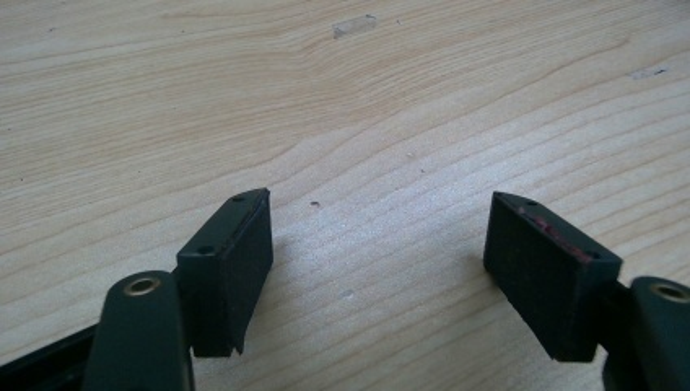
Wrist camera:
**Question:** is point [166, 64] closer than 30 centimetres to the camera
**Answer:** yes

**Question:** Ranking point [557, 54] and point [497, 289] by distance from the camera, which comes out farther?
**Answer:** point [557, 54]

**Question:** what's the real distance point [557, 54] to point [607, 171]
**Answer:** approximately 6.1 centimetres

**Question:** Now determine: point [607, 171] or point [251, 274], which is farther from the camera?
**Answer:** point [607, 171]

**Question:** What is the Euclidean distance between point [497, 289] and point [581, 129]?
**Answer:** approximately 7.7 centimetres

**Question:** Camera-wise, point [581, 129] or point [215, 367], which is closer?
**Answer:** point [215, 367]

